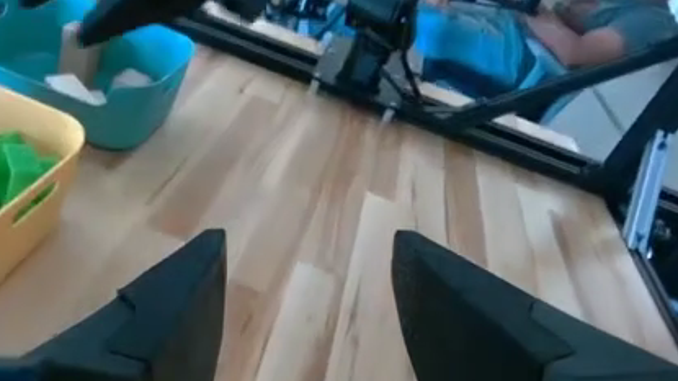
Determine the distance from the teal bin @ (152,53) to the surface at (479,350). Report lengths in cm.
54.2
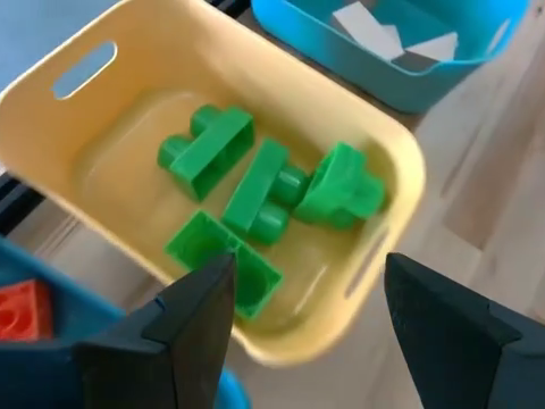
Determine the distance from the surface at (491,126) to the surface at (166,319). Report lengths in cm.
33.3
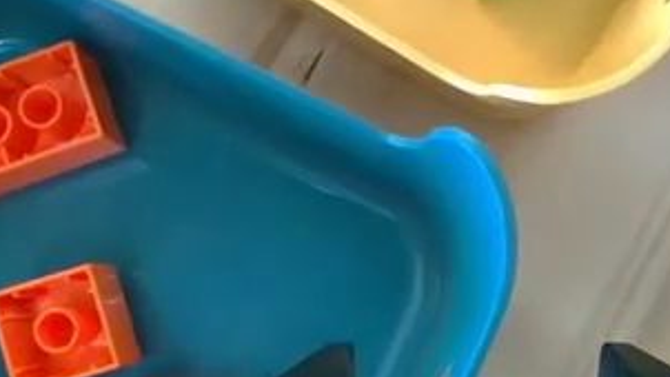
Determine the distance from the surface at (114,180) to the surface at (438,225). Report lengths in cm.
10.8
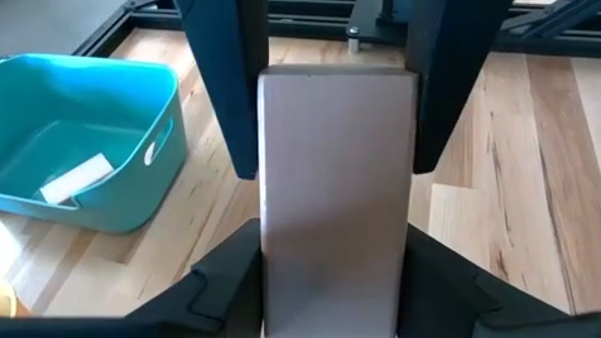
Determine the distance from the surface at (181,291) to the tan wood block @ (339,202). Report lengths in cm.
3.4
